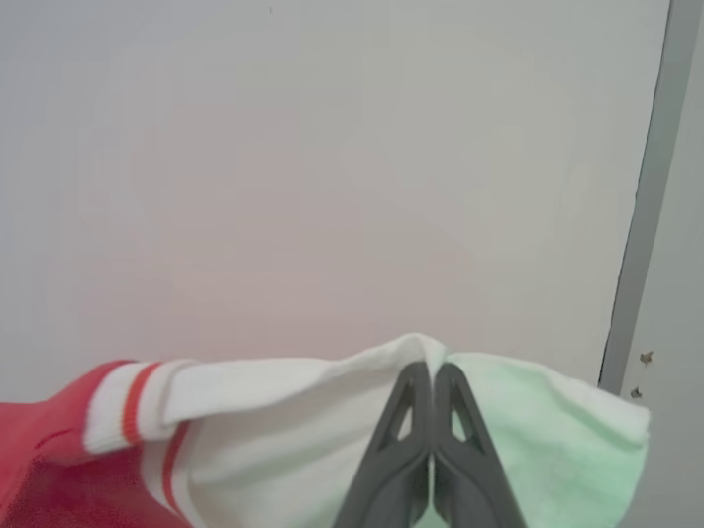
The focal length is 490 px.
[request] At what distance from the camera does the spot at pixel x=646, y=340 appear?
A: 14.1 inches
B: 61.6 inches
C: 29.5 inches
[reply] A
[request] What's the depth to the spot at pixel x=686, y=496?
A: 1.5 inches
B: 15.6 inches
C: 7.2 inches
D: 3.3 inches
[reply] B
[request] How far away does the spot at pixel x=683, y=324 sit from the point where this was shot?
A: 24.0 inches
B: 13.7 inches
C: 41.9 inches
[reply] B
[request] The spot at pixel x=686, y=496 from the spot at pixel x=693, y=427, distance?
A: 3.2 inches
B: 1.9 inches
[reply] A
